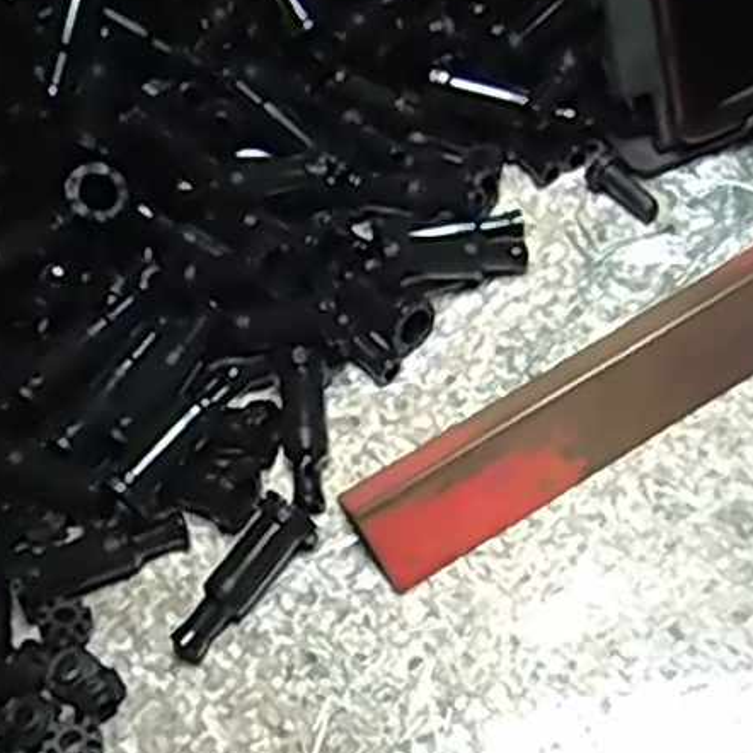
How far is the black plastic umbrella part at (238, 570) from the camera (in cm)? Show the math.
Opposite edges: (298, 506), (191, 664)
Actual span ≈ 7.1 cm
Span in the image = √((298 - 191)² + (664 - 506)²) = 191 px
Focal length ≈ 1110 px
Depth = focal length × actual span / span in the image = 1110 × 7.1 / 191 = 41.3 cm
